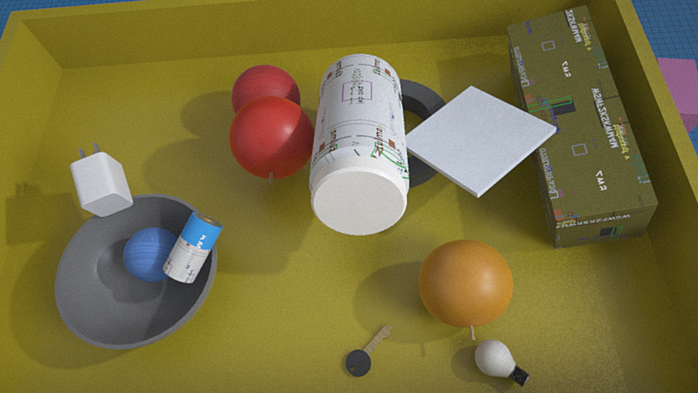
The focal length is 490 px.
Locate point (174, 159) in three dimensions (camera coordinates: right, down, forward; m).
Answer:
(-0.174, -0.037, 0.489)

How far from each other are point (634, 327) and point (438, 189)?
7.56 inches

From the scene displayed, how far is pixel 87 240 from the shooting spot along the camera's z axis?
417 millimetres

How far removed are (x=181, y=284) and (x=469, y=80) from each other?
34.4 cm

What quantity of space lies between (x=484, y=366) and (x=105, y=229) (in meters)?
0.332

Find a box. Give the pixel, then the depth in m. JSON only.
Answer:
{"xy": [587, 136], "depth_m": 0.385}

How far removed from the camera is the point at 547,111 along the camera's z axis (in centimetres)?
40.5

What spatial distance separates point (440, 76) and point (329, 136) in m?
0.218

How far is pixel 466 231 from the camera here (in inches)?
17.06

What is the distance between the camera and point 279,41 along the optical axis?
1.742 ft

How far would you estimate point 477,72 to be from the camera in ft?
1.685

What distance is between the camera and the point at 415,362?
0.386 m

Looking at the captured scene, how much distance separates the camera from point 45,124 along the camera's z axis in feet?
1.706

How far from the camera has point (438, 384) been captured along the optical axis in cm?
37.7

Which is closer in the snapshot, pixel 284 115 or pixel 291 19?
pixel 284 115

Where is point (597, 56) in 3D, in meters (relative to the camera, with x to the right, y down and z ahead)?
(0.208, -0.117, 0.411)

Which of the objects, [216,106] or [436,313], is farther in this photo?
[216,106]

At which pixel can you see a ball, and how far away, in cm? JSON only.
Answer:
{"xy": [149, 253], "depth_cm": 39.2}

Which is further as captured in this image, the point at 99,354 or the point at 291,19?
the point at 291,19

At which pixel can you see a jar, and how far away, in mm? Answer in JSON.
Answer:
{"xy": [359, 147], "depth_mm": 326}

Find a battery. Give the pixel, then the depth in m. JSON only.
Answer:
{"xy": [192, 247], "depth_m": 0.375}
